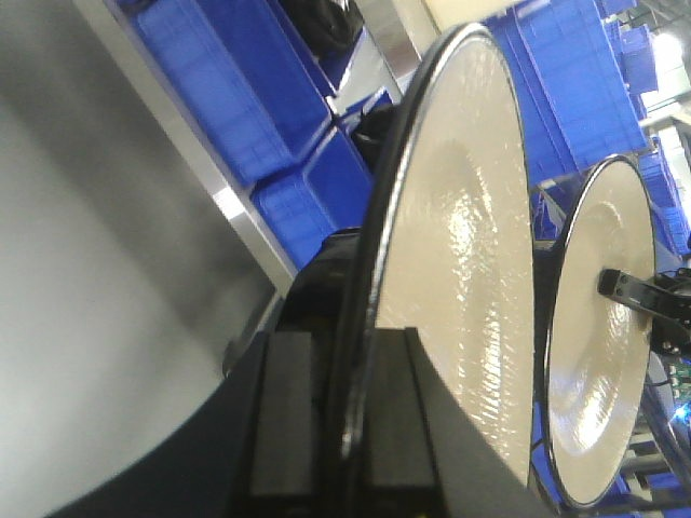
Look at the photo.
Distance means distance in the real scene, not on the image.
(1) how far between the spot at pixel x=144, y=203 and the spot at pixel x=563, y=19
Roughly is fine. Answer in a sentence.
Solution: The vector from the spot at pixel x=144, y=203 to the spot at pixel x=563, y=19 has a length of 1.14 metres.
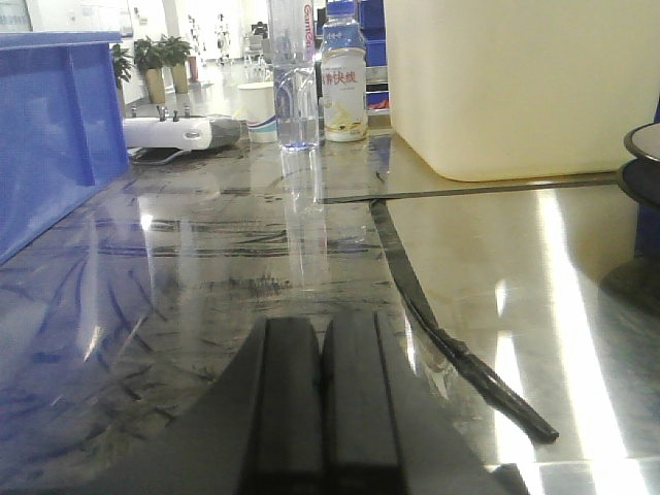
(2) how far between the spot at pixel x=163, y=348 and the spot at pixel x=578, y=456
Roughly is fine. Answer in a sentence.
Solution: The vector from the spot at pixel x=163, y=348 to the spot at pixel x=578, y=456 has a length of 0.21 metres.
